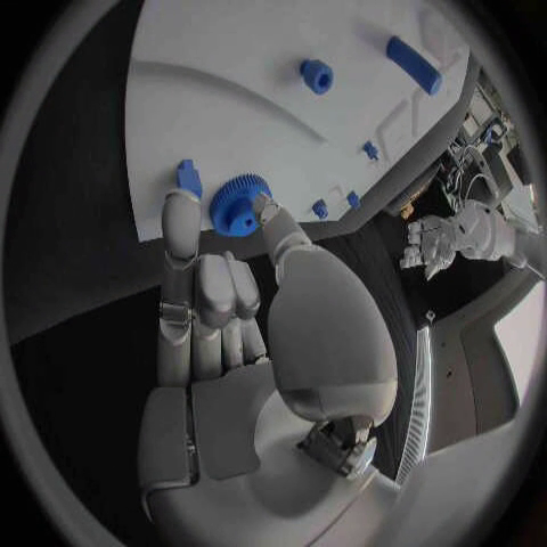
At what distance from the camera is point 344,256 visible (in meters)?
1.14

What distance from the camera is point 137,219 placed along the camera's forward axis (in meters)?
0.09

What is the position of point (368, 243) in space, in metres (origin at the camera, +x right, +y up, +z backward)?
(1.237, 0.302, -1.648)

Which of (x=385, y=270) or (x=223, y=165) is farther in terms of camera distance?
(x=385, y=270)

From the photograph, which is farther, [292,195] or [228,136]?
[292,195]

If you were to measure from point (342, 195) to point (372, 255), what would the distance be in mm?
1751

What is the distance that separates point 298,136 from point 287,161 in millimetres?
23

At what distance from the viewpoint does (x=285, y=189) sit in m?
0.16

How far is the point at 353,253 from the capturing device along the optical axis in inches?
49.85

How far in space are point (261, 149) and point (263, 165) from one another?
0.051 feet

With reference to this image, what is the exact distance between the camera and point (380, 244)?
1964mm

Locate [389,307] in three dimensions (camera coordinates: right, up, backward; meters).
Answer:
(1.325, -0.296, -1.364)

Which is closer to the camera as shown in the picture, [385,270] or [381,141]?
[381,141]

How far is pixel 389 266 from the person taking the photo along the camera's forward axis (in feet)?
6.15

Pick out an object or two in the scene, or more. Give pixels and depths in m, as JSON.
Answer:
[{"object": "blue gear", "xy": [237, 205], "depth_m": 0.119}]

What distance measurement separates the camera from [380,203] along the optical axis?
1.498 ft

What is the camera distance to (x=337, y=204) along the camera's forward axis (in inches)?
10.41

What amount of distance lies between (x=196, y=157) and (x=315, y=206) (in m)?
0.18
